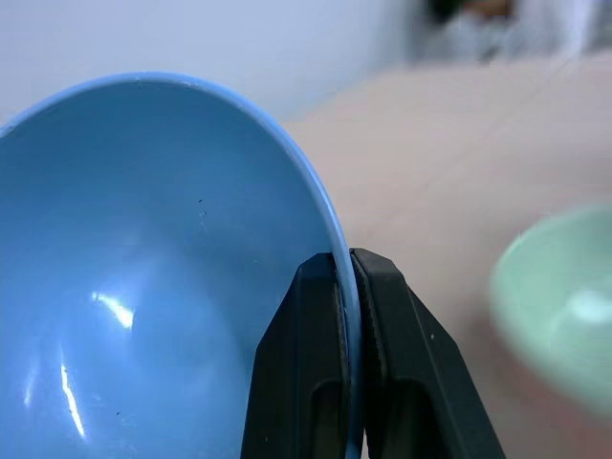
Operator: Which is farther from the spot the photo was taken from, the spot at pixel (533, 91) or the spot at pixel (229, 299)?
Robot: The spot at pixel (533, 91)
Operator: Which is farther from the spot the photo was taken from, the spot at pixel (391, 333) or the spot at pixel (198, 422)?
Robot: The spot at pixel (198, 422)
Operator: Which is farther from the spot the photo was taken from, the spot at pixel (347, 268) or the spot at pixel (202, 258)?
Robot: The spot at pixel (202, 258)
